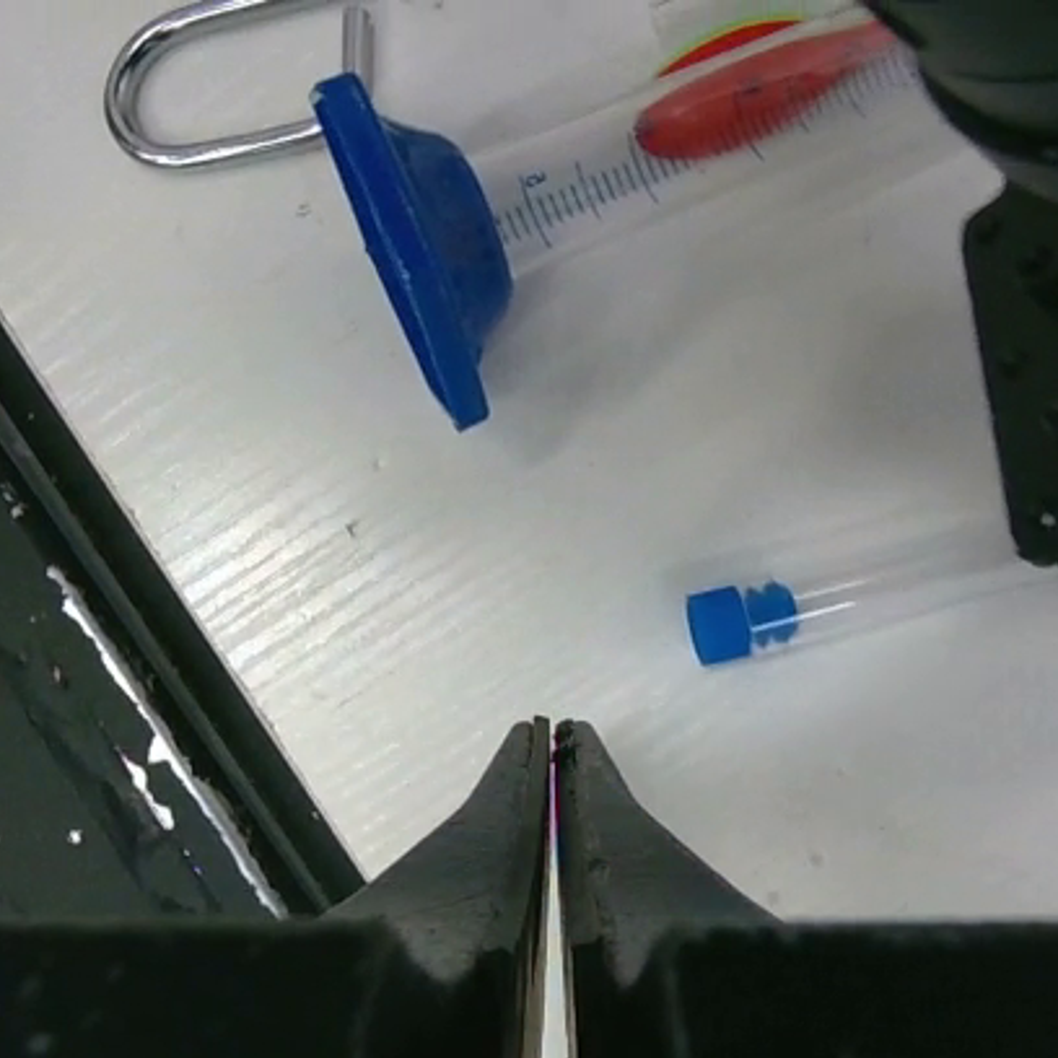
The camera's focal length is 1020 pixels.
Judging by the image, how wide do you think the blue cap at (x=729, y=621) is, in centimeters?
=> That'd be about 1.1 centimeters.
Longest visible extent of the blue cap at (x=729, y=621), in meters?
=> It comes to about 0.018 meters.
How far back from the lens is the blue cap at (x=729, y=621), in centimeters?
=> The blue cap at (x=729, y=621) sits about 17.3 centimeters away.
